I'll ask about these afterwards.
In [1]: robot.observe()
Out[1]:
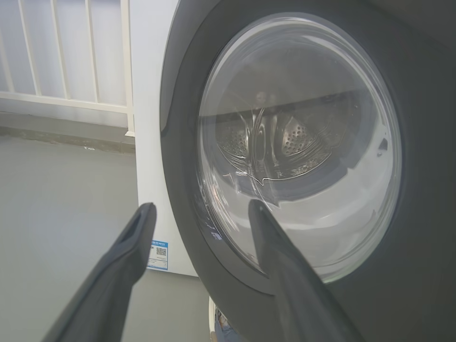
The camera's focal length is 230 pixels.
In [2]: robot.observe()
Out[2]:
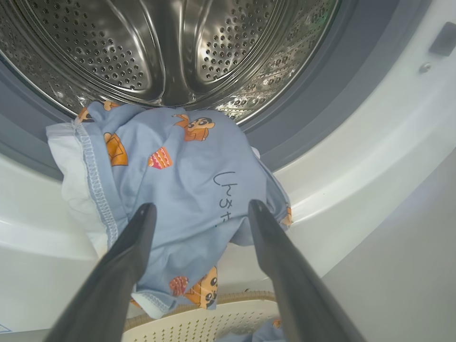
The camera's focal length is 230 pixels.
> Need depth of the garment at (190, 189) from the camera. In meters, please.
0.164
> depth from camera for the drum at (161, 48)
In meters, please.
0.417
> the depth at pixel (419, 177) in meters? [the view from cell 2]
0.272
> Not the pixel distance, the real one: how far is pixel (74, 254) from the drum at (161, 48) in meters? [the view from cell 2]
0.369
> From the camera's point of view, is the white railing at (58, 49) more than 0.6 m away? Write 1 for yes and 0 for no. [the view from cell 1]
1
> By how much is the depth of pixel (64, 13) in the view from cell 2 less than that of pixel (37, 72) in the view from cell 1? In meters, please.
0.845
